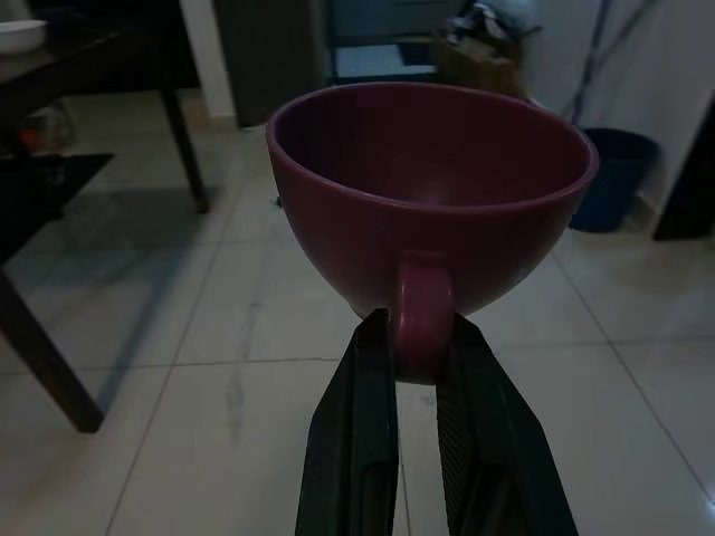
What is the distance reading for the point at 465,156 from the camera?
0.535ft

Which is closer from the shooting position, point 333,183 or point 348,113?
point 333,183

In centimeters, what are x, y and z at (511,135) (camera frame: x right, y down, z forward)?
(5.0, -4.2, 14.9)

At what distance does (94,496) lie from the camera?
884mm

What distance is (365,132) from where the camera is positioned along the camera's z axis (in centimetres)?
16.0

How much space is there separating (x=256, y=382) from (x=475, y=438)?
3.497 feet

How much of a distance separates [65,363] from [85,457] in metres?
0.208

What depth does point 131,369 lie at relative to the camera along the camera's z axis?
3.725 ft

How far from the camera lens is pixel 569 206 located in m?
0.096

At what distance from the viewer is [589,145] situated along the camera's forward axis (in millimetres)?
116

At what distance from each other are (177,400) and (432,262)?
109.5 cm

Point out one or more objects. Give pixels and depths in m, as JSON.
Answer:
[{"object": "dark red cup", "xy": [430, 190], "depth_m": 0.174}]

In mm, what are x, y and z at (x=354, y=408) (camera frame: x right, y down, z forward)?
(0, 23, 72)

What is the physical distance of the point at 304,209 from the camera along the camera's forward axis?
0.104m

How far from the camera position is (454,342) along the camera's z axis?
86 mm

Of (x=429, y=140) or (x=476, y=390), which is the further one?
(x=429, y=140)

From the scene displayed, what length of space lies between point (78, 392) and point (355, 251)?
1.074 meters
